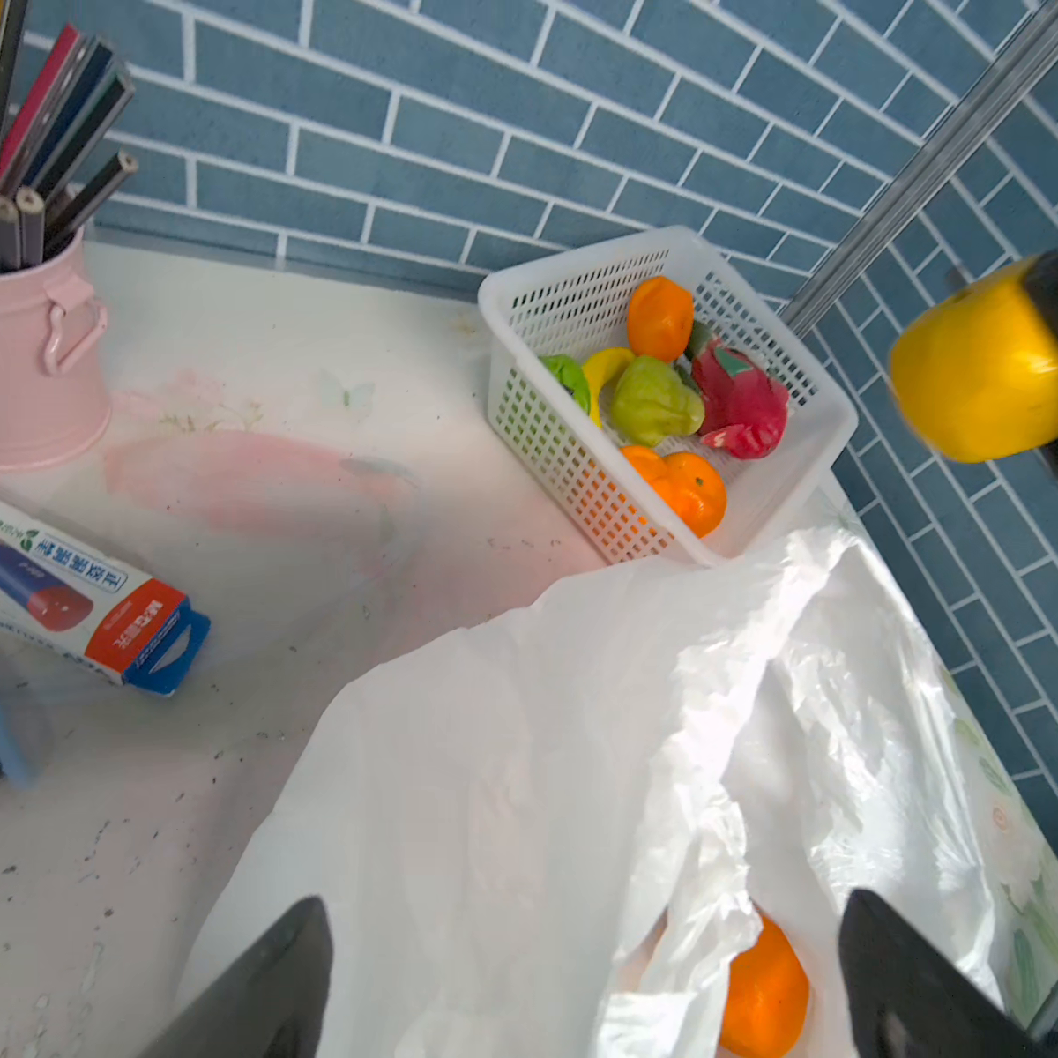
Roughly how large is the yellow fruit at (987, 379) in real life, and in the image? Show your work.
Physical size ≈ 6.7 cm
Endpoints: (948, 299), (1023, 450)
Apparent size = √((1023 − 948)² + (450 − 299)²) = 169 px
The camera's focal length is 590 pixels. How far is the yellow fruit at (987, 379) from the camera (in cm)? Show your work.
Distance = focal length × physical size / apparent size = 590 × 6.7 / 169 = 23.4 cm
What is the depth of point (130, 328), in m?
0.39
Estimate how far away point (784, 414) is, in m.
0.57
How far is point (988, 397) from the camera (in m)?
0.23
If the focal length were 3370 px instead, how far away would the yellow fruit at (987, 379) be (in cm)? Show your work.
Distance = focal length × physical size / apparent size = 3370 × 6.7 / 169 = 133.6 cm
